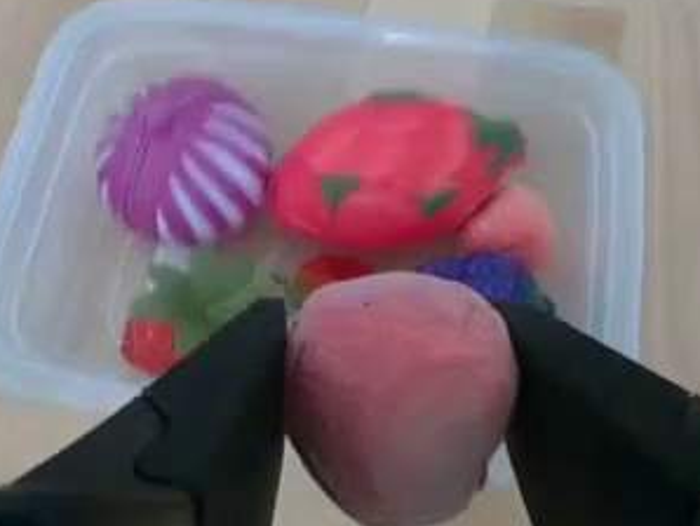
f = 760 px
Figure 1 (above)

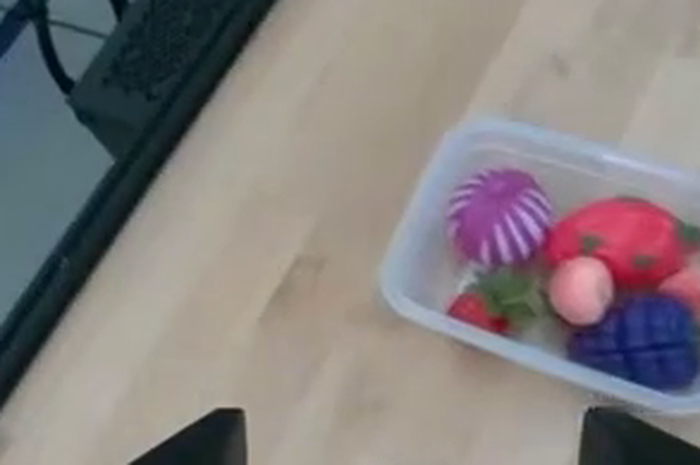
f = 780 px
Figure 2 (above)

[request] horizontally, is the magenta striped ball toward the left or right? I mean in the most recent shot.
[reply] right
